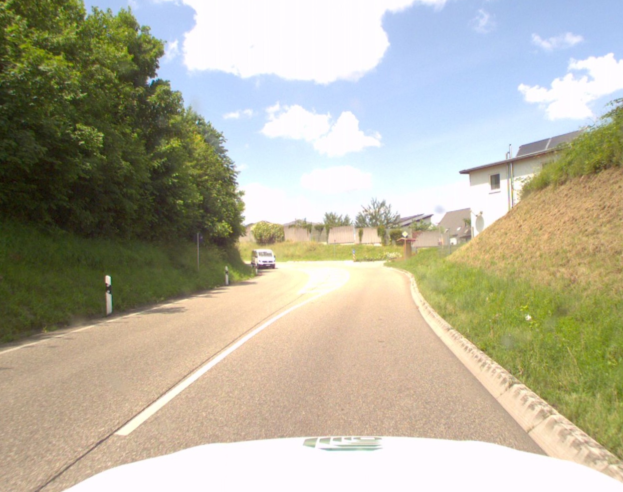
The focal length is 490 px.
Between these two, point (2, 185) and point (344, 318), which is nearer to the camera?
point (344, 318)

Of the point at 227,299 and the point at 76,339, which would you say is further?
the point at 227,299

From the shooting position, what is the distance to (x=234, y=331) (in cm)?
980

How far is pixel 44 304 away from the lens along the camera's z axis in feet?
39.2

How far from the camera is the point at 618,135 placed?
13.0 m

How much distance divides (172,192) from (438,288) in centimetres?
1477

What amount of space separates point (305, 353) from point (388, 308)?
6.66 m

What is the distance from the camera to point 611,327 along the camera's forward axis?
594cm

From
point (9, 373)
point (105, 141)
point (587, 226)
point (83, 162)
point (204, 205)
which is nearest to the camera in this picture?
point (9, 373)

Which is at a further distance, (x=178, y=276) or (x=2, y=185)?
(x=178, y=276)

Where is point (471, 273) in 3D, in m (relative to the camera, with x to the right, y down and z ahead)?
(5.41, 0.92, 15.96)

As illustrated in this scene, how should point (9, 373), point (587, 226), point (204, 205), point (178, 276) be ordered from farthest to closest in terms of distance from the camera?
point (204, 205) > point (178, 276) > point (587, 226) > point (9, 373)

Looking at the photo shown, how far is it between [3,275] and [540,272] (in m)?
12.4

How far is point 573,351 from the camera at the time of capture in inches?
213

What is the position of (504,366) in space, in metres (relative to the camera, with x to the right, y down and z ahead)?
(2.31, 1.42, 5.64)

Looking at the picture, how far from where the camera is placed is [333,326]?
34.0ft

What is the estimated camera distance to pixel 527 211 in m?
17.3

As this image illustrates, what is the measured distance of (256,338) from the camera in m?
9.04

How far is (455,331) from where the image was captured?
839 centimetres

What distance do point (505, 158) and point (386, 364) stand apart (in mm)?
26919

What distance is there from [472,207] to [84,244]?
24299 millimetres

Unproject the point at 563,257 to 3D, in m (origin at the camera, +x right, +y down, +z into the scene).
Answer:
(5.52, 0.25, 10.31)

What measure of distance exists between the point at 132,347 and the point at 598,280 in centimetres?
777
